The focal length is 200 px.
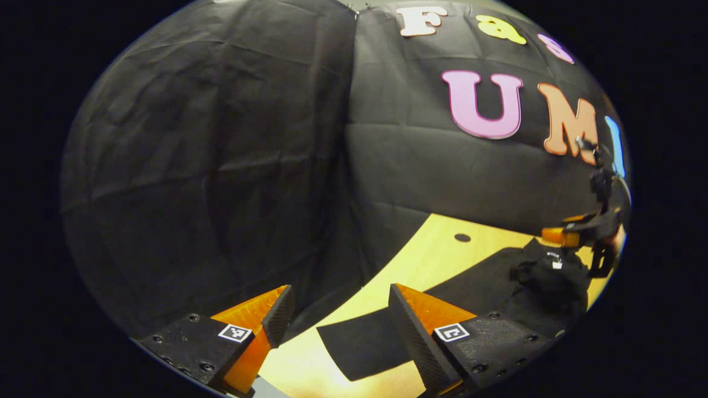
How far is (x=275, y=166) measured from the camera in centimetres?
47.5

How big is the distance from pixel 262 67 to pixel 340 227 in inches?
28.38

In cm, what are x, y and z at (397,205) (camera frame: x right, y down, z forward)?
(17.6, 3.1, 75.5)

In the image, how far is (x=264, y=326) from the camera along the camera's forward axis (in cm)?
7.2

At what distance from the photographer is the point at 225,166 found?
1.146ft

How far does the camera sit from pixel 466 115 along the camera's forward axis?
1.714 feet

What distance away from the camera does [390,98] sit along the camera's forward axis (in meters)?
0.66

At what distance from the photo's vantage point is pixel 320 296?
72.5 centimetres

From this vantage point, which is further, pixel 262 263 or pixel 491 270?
pixel 262 263

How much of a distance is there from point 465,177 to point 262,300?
2.241ft

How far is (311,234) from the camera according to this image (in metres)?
0.63

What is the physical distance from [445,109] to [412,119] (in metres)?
0.14

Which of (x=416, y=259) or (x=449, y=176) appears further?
(x=449, y=176)

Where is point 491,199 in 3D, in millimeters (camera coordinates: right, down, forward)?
(488, 4, 547)

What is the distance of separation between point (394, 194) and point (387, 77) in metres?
0.57

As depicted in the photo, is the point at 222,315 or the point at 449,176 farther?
the point at 449,176

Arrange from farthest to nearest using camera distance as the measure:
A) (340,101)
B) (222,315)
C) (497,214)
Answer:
(340,101) → (497,214) → (222,315)

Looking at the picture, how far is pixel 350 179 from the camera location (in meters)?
0.85

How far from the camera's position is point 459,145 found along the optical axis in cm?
56.9

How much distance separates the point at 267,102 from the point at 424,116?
53.1cm

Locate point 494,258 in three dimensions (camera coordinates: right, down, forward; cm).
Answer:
(33.8, 16.0, 34.4)

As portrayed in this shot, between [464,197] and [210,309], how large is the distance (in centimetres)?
88.2

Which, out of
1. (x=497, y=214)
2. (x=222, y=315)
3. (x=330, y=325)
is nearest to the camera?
(x=222, y=315)
